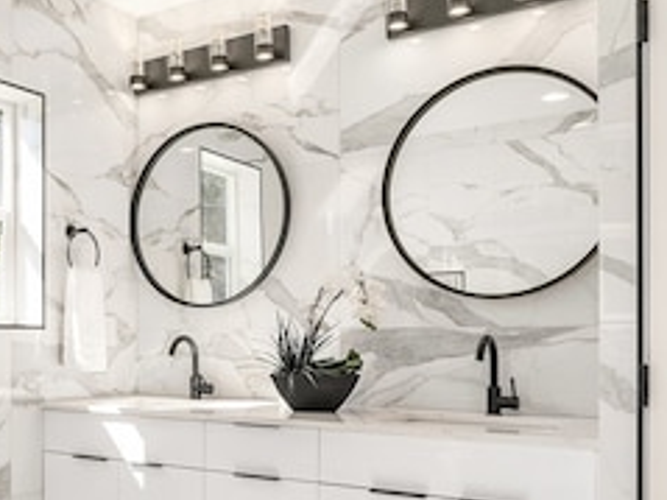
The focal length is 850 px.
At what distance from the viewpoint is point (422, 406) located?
10.3 feet

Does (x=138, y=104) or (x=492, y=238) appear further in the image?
(x=138, y=104)

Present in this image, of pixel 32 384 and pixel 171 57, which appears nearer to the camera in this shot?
pixel 32 384

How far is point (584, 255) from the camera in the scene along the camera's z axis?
296cm

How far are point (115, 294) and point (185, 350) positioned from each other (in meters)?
0.39

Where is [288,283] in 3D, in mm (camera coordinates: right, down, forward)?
(-191, 138, 3443)

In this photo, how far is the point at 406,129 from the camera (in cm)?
326

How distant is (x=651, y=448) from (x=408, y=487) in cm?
66

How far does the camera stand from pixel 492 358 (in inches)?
119

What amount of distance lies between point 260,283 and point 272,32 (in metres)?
0.99

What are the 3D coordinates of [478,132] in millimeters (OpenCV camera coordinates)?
(463, -387, 3162)

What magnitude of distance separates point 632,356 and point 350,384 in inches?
40.9

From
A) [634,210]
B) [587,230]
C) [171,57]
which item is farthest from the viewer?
[171,57]

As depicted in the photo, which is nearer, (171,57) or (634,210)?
(634,210)

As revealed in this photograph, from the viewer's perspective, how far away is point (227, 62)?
3.57 m

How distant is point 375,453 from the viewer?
8.28ft

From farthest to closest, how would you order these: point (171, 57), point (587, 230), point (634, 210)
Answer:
point (171, 57) → point (587, 230) → point (634, 210)

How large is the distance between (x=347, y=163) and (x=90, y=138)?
1.07 meters

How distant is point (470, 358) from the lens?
3106 millimetres

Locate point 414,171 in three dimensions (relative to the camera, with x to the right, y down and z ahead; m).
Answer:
(0.26, -0.27, 3.24)

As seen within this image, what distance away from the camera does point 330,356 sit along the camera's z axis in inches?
131

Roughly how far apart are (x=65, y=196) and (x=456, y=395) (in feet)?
5.52

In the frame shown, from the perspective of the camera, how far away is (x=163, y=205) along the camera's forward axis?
3.67 meters
